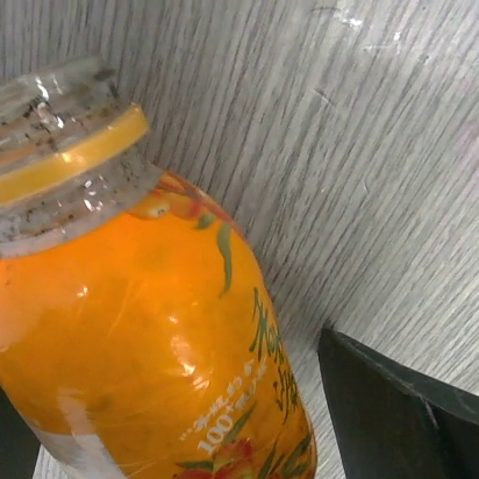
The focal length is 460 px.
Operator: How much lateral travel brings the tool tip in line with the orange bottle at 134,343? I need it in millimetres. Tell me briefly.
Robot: 8 millimeters left to line up with the orange bottle at 134,343.
